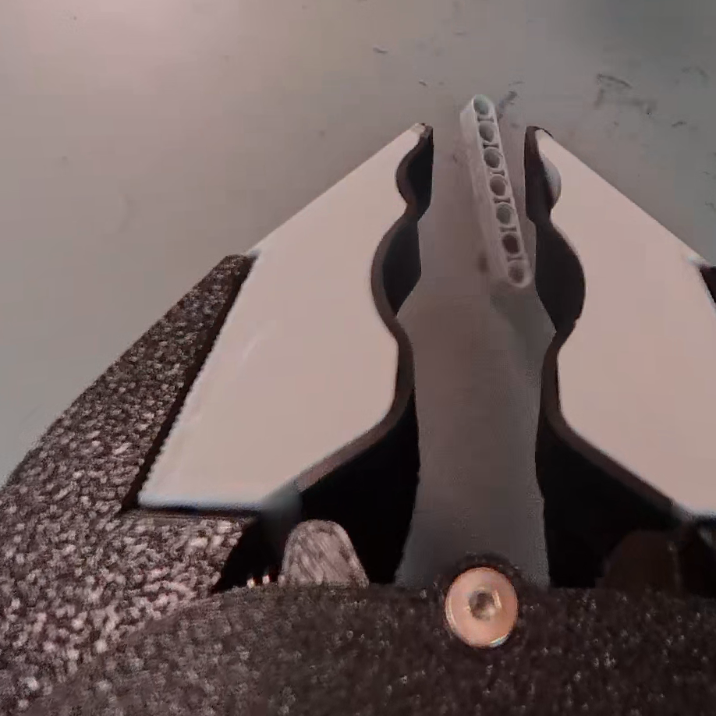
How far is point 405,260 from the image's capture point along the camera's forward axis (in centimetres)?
10.7

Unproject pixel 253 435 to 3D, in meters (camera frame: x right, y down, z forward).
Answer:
(-0.010, 0.007, 0.077)

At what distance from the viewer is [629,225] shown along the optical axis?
0.310 feet

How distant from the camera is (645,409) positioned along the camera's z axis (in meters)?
0.07

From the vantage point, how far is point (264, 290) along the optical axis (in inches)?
3.71

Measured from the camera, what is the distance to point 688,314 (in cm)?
8.0

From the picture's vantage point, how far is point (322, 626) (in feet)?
0.19

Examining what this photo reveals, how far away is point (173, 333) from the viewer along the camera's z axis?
9.0 cm

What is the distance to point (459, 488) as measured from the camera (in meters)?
0.17

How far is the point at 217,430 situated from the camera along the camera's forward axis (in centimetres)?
7.9
